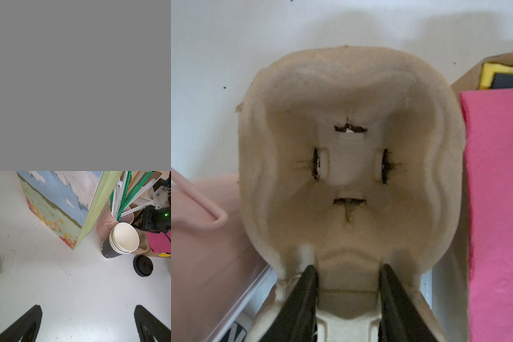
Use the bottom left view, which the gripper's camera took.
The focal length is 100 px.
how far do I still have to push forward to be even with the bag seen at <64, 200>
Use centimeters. 16.3 cm forward.
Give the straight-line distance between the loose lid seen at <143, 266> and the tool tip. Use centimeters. That's about 38.0 cm.
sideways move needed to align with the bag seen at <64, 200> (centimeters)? Close to 4.6 cm left.
